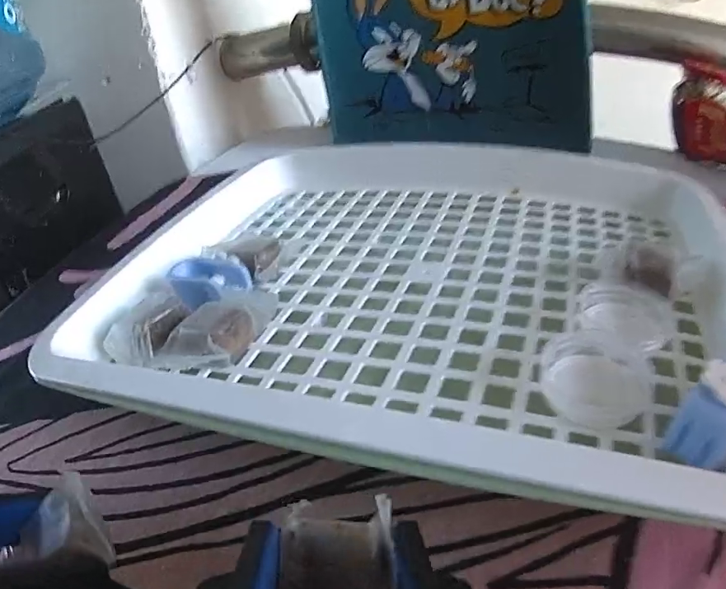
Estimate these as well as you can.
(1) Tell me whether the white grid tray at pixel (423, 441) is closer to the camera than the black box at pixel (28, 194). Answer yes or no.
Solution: yes
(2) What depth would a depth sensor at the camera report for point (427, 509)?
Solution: approx. 148 millimetres
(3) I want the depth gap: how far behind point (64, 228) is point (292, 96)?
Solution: approx. 263 millimetres
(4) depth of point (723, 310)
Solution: approx. 183 millimetres
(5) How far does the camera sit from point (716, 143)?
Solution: approx. 390 millimetres
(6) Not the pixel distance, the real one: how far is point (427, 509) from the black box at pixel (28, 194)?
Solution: approx. 492 millimetres
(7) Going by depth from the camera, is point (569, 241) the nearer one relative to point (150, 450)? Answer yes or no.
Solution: no
